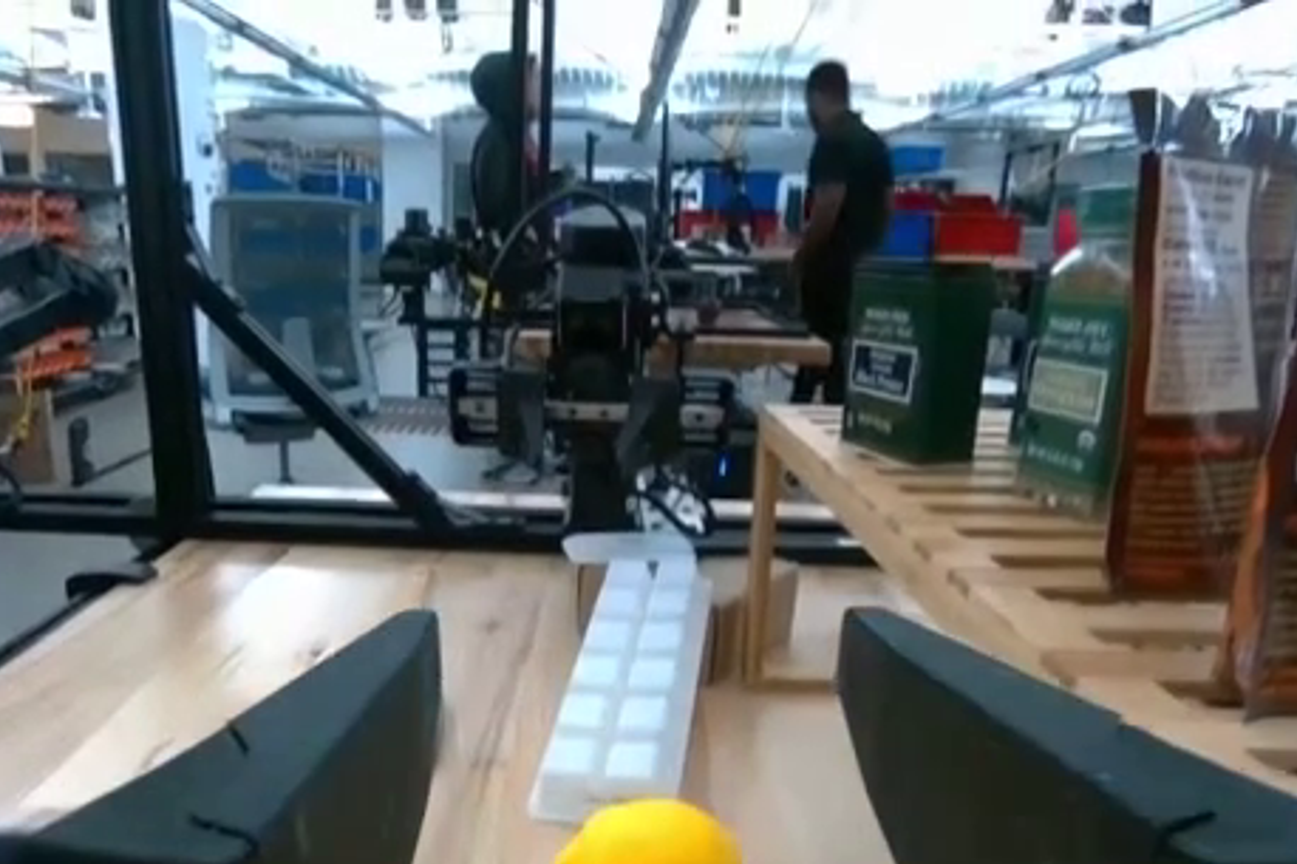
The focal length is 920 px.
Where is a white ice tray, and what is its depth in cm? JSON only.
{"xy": [613, 760], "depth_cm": 41.3}
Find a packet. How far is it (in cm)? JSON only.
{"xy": [1219, 222], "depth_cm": 21.7}
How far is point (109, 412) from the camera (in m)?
4.05
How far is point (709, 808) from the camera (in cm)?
42.8
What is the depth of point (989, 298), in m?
0.35
